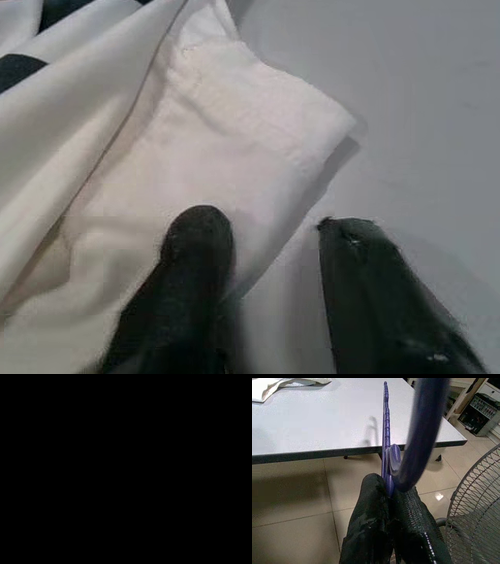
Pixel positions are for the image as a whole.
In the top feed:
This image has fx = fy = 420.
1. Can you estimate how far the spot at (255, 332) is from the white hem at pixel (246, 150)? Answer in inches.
about 1.9 inches
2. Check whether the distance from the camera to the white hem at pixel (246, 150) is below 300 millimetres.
yes
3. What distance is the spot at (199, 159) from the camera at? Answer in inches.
about 4.7 inches
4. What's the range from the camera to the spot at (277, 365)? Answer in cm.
about 9.5 centimetres
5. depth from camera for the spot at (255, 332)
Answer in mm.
about 99 millimetres
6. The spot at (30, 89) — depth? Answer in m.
about 0.104 metres
